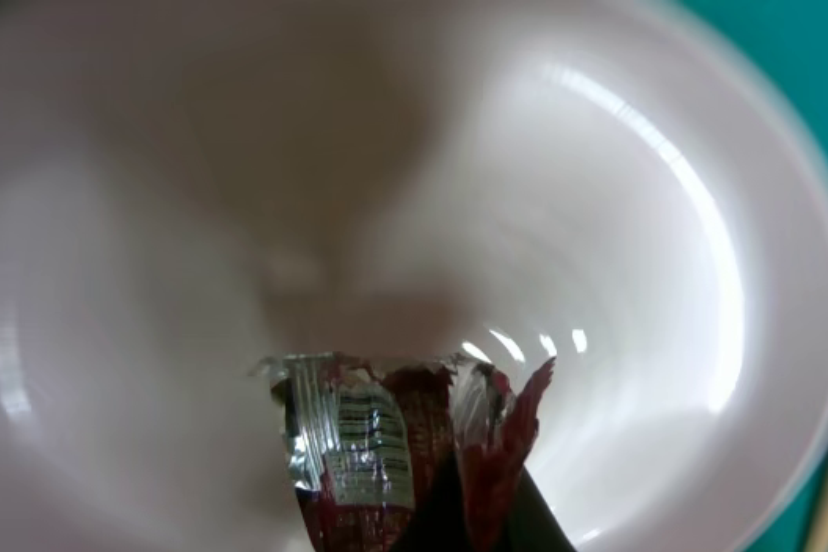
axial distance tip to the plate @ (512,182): 0.021 m
